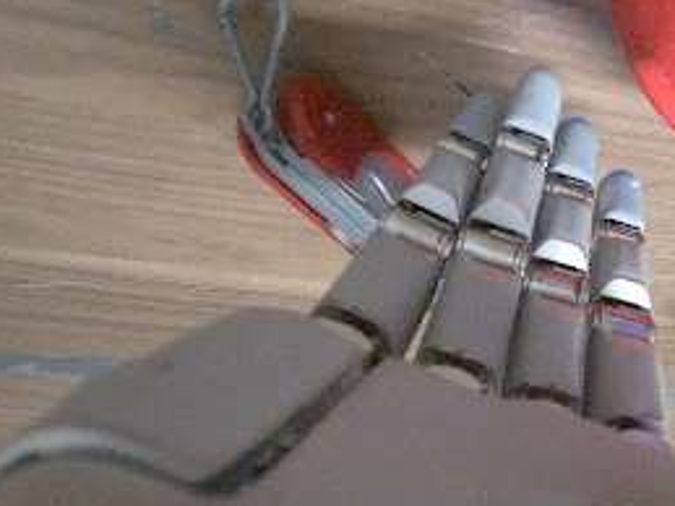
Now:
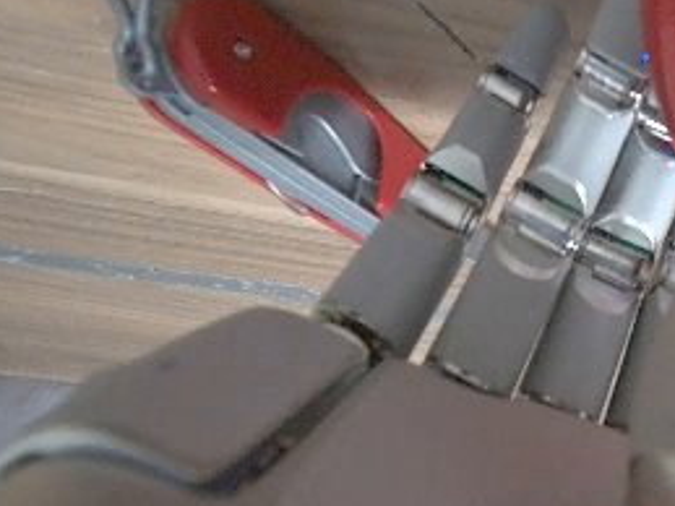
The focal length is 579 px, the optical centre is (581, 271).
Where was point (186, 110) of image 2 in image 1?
[284, 161]
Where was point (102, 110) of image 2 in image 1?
[176, 193]
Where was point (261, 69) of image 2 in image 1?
[341, 132]
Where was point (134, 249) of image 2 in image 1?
[157, 341]
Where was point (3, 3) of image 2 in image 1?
[125, 102]
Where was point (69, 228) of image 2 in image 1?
[100, 322]
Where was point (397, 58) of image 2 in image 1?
[436, 129]
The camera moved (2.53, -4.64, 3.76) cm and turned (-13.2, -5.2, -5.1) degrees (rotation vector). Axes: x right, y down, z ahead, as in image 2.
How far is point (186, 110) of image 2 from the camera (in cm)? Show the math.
Same point in image 1: (284, 161)
Lens distortion: small, but non-square pixels can throw off triangulation
Estimated depth ≈ 14.6 cm
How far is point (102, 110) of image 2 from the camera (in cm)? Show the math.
Same point in image 1: (176, 193)
Lens distortion: small, but non-square pixels can throw off triangulation
Estimated depth ≈ 19.7 cm
